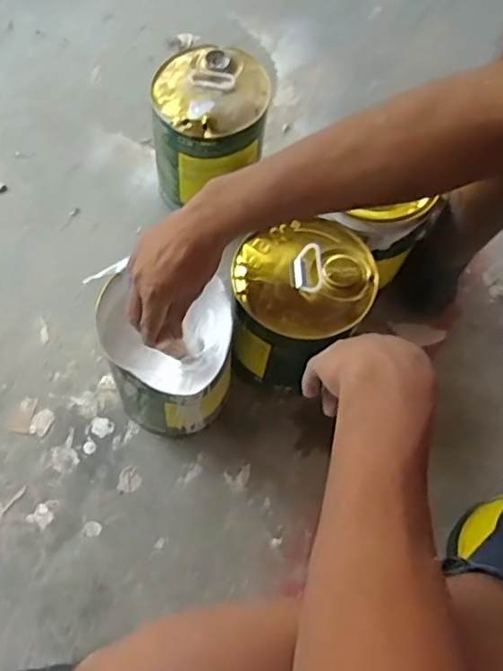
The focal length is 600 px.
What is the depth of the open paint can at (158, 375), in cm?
75.9
